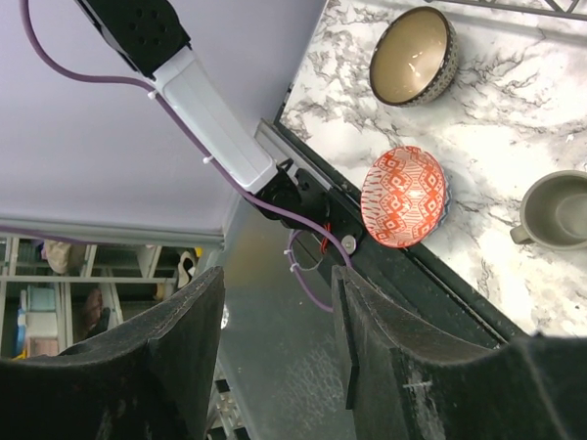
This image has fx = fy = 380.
**What's the depth to the surface at 55,321 (inches)?**
~88.9 in

**depth of the surface at 259,219
Measure in inches.**
~31.0 in

**The surface at 238,361: less than 70 in from camera? (Y/N)**
Y

